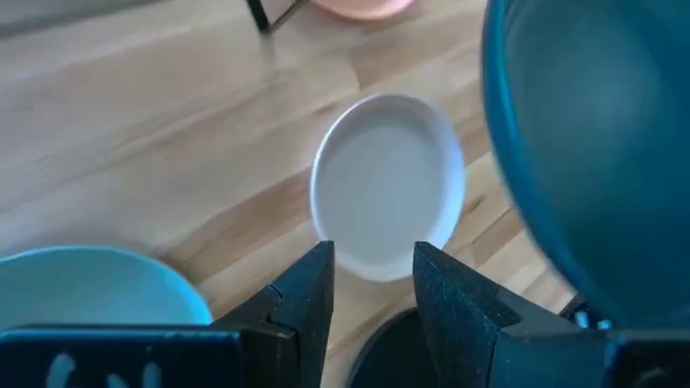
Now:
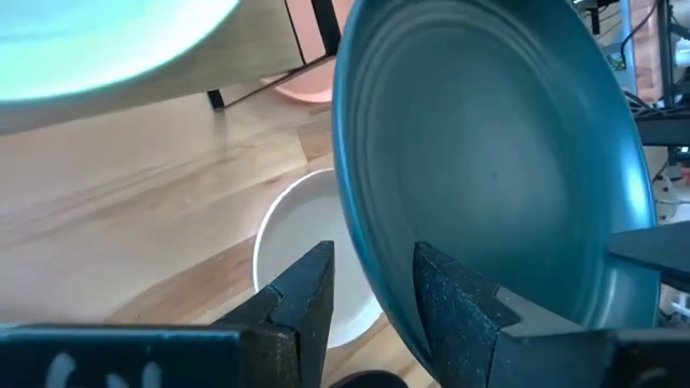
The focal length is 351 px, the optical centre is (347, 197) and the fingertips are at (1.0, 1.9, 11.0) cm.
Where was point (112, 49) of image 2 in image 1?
out of view
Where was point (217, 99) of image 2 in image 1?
[262, 19]
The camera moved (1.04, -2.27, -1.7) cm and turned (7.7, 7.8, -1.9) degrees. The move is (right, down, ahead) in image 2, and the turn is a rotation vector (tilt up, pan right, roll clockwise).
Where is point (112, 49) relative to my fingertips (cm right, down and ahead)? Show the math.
Match in image 1: out of view, so can't triangulate
Depth by eye: about 11.4 cm
Right of the camera = (x - centre x) * depth / focal length = (112 - 347) * 11.4 / 351 = -7.6 cm
Down from the camera = (y - centre y) * depth / focal length = (49 - 197) * 11.4 / 351 = -4.8 cm
Offset = (right, down, depth) - fingertips = (-7.6, -4.8, 11.4) - (1.0, 1.9, 11.0) = (-8.6, -6.7, 0.4) cm
Would the fingertips close on that exact spot? no
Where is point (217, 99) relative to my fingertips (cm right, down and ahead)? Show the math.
Match in image 1: (262, 19)
Lens distortion: small
With the camera's turn undone = (262, 19) rotated by (-7.7, -7.8, 1.9) degrees = (221, 66)
Shift in y = 66 - 99 = -33 px
Pixels from centre = 66 - 197 = -131 px
Depth = (focal length * move down - pixels from centre * move ahead) / shift = (351 * (-2.27) - (-131) * (-1.7)) / (-33) = (-796.77 - 222.7) / (-33) = -1019.47 / (-33) = 30.9 cm
Right of the camera = (x - centre x) * depth / focal length = (217 - 347) * 30.9 / 351 = -11.4 cm
Down from the camera = (y - centre y) * depth / focal length = (99 - 197) * 30.9 / 351 = -8.6 cm
Offset = (right, down, depth) - fingertips = (-11.4, -8.6, 30.9) - (1.0, 1.9, 11.0) = (-12.4, -10.5, 19.9) cm
Would the fingertips close on that exact spot? no
